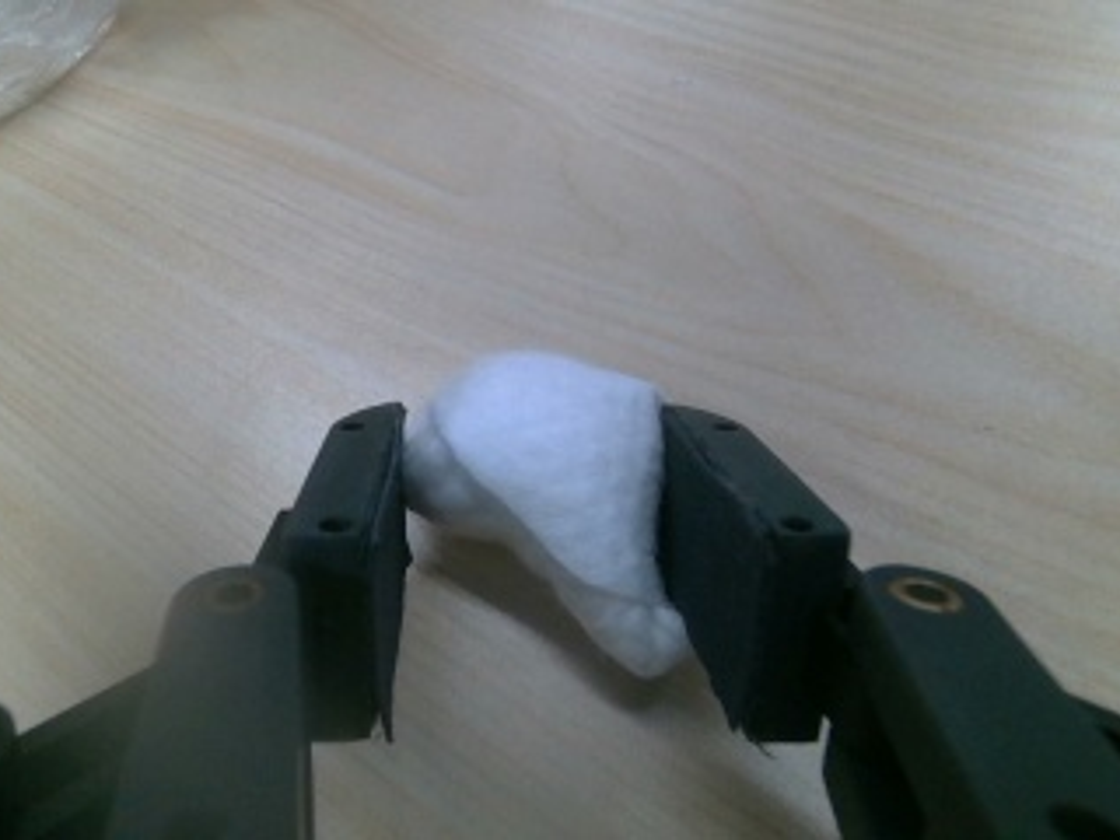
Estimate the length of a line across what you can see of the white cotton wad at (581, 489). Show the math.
Physical span ≈ 2.6 cm
Edges: (526, 563), (657, 389)
Span in the image = √((657 - 526)² + (563 - 389)²) = 218 px
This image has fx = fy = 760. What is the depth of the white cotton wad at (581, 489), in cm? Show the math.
Distance from the camera = focal length × physical span / span in the image = 760 × 2.6 / 218 = 9.1 cm
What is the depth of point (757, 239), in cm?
13.6
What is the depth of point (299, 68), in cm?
17.7
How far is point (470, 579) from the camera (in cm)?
11.3
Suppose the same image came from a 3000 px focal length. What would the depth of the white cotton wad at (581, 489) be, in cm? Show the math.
Distance from the camera = focal length × physical span / span in the image = 3000 × 2.6 / 218 = 35.8 cm
